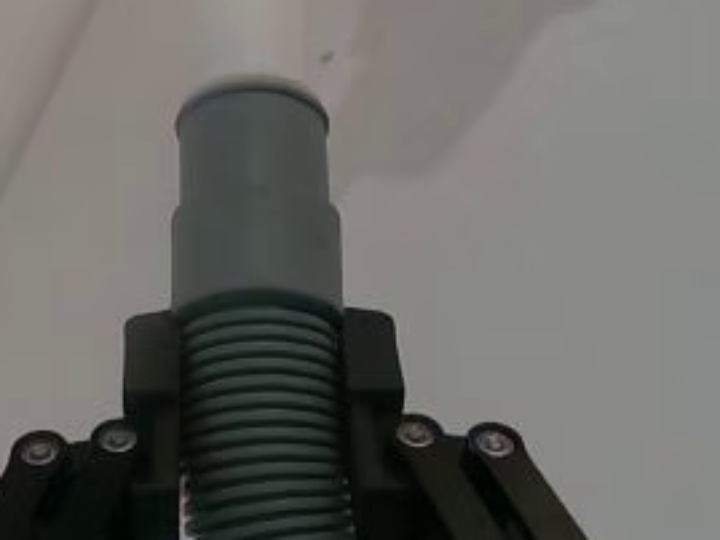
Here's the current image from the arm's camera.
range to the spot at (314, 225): 0.164 m.
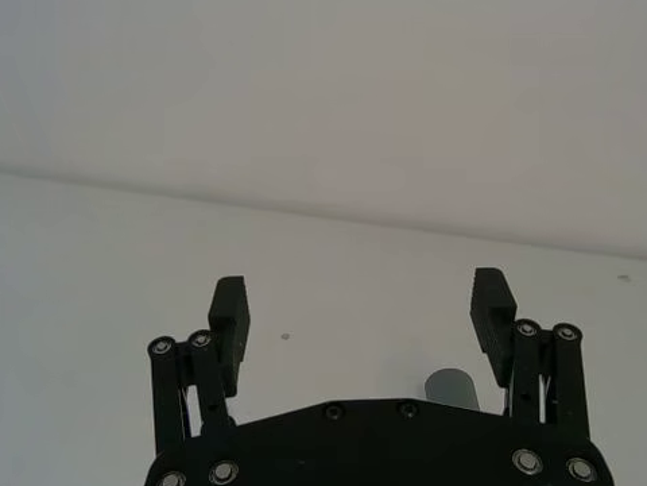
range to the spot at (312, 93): 0.400 m.
